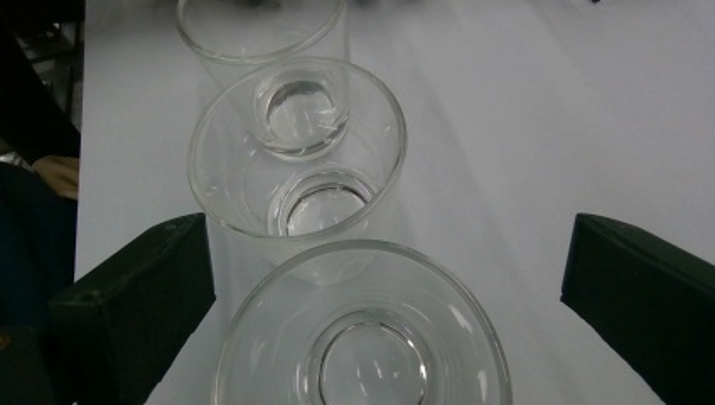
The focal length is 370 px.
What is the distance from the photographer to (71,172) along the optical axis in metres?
0.29

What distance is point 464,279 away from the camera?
181 mm

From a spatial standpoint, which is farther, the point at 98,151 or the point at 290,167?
the point at 98,151

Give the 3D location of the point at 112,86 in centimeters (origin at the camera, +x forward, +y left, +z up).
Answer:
(26.3, 17.6, 8.4)

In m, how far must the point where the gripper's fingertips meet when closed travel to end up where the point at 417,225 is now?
0.09

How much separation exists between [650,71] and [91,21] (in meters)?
0.41

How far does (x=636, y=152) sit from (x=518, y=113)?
0.212ft

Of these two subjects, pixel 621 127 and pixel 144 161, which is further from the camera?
pixel 144 161

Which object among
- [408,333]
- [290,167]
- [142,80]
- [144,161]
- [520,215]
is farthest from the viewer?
[142,80]

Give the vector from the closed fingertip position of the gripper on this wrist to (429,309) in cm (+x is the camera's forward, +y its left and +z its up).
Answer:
(6.3, -2.6, -4.3)

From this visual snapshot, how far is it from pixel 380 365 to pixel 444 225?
7.7 cm

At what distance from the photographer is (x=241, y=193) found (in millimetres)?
208

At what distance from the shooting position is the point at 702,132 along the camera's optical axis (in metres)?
0.20

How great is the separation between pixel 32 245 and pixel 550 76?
332 mm

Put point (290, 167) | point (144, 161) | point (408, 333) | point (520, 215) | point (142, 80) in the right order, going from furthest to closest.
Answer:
point (142, 80)
point (144, 161)
point (290, 167)
point (520, 215)
point (408, 333)

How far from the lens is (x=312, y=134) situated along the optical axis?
0.22 meters

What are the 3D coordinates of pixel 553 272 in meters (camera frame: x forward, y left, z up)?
(0.178, -0.097, -0.034)

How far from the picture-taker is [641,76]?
21.7 cm

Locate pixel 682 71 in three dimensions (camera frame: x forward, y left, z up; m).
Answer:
(0.215, -0.193, 0.078)

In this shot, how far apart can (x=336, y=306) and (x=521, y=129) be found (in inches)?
5.71

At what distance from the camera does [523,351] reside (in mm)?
165

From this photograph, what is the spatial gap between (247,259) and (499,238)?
5.24 inches

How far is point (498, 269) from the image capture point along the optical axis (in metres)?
0.18

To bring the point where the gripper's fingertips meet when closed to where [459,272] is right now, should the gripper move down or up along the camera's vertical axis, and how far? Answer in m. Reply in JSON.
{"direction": "down", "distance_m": 0.026}

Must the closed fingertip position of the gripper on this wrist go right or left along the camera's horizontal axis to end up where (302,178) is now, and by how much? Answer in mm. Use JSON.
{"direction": "left", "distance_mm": 39}

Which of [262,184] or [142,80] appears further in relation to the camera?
[142,80]

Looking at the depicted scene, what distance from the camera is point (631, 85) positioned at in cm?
21.5
